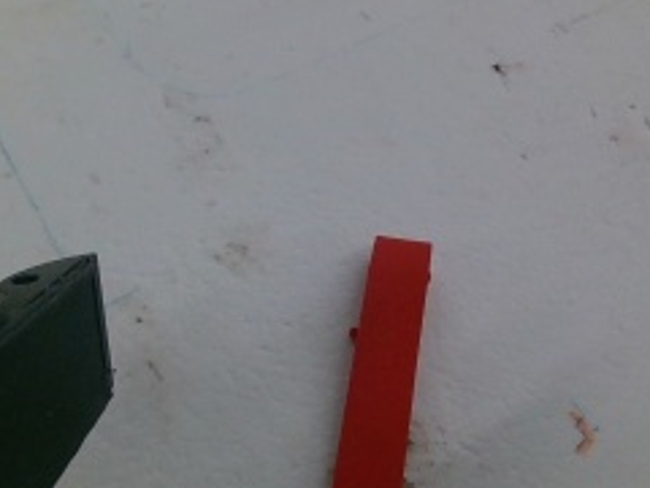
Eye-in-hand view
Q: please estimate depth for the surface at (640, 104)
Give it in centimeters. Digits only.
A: 22.4
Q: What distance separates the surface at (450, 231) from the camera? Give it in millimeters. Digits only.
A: 184
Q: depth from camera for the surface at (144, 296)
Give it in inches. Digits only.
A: 6.4
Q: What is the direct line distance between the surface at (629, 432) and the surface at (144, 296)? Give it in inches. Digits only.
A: 5.4
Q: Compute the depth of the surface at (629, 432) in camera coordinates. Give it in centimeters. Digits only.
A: 15.5
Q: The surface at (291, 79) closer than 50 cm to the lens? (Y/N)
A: Y
